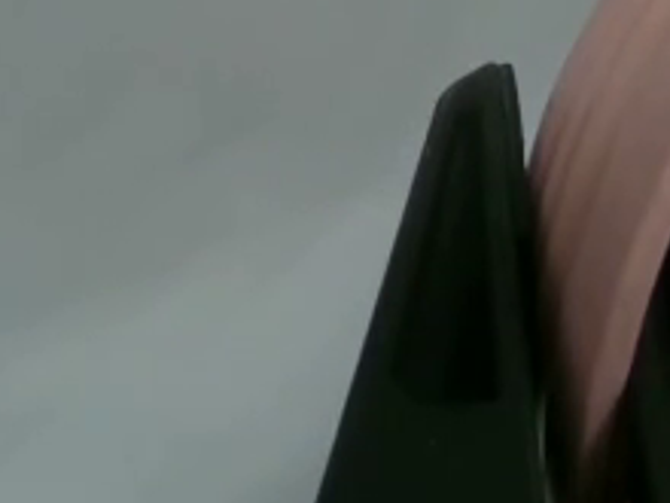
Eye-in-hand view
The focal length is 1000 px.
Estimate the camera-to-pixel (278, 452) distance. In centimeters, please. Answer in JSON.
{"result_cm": 36.7}

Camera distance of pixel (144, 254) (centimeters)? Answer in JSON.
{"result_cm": 22.2}

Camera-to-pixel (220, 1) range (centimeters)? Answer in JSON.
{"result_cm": 18.0}

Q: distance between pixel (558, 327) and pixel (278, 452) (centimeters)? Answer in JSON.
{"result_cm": 29.5}

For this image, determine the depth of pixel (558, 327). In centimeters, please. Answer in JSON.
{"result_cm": 8.1}

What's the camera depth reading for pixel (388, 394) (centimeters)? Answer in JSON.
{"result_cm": 7.7}

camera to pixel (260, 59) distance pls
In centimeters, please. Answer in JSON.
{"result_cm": 19.7}

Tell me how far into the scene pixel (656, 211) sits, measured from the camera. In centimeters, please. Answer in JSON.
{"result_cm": 7.1}

